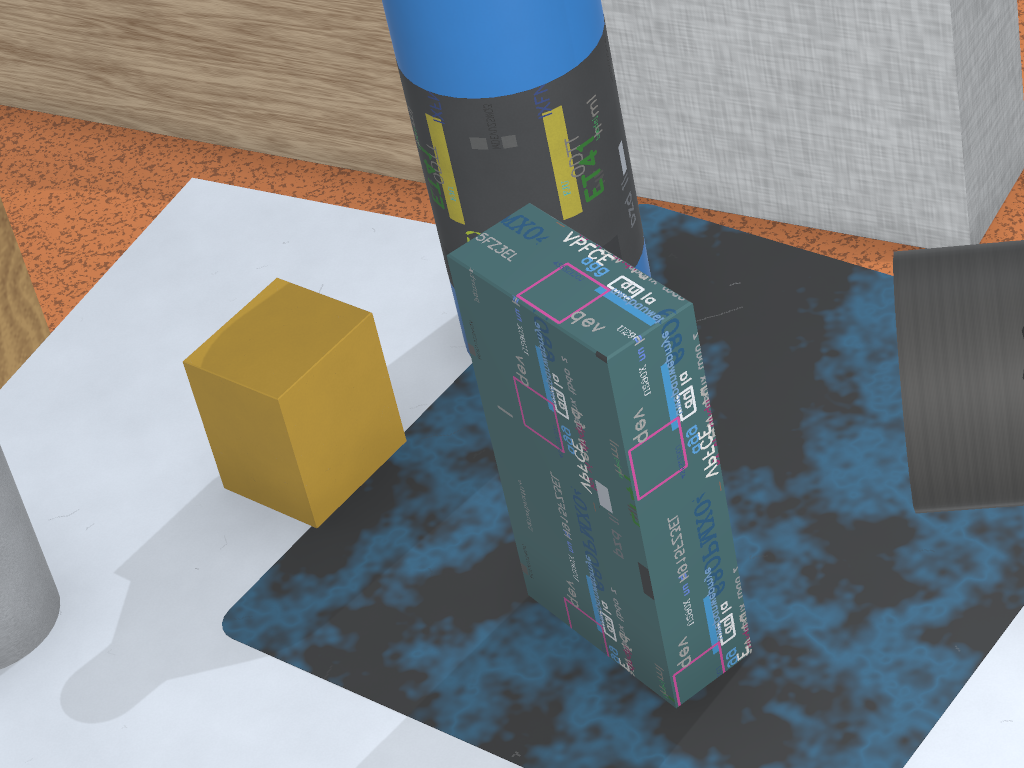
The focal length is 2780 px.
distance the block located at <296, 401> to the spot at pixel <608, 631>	16.6 centimeters.
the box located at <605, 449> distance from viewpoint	98.9 centimeters.
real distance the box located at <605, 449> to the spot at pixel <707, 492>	5.0 centimeters.
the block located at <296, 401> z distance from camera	113.9 centimeters.
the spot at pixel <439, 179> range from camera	116.7 centimeters.
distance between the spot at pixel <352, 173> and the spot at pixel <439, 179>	176.5 centimeters.
